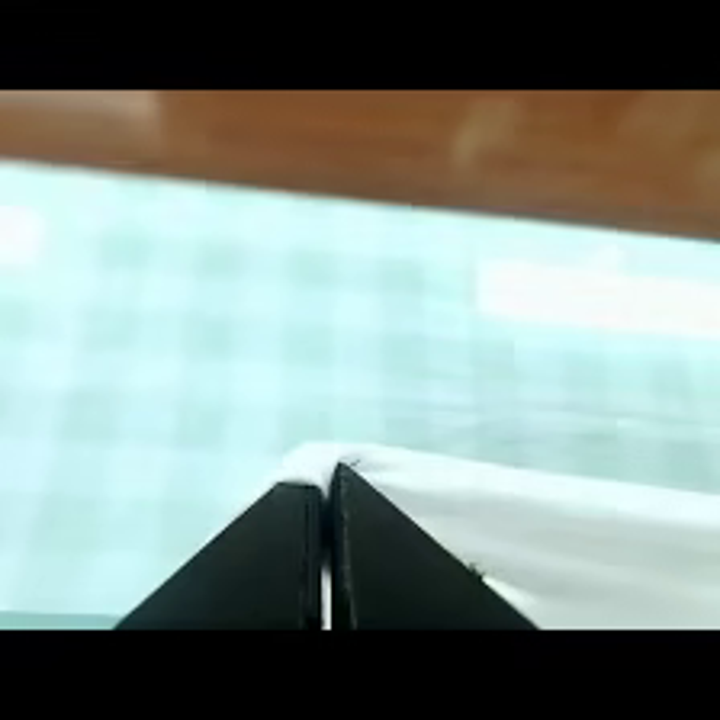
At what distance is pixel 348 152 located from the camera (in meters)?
0.682

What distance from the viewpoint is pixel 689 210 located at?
0.728 metres

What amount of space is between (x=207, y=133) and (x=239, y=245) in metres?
0.103

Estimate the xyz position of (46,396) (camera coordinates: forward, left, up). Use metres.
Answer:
(0.561, 0.210, -0.018)

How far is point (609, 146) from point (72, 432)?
1.677 ft

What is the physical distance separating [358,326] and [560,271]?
197 mm

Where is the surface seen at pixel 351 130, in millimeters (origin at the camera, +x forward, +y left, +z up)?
(662, -14, 208)

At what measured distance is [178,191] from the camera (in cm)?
67.2

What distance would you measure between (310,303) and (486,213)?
0.656ft

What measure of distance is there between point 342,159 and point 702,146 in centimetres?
31.9

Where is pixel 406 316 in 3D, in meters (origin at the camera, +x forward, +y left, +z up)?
(0.644, -0.059, 0.047)

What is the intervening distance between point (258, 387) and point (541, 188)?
1.086 ft

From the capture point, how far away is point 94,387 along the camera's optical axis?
57.1 centimetres

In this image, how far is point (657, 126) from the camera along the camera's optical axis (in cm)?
67.0

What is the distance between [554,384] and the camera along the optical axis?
63.7 cm

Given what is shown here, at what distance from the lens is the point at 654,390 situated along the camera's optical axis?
64.2cm

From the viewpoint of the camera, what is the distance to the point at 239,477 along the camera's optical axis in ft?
1.829

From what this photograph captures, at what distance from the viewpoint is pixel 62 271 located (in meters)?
0.613
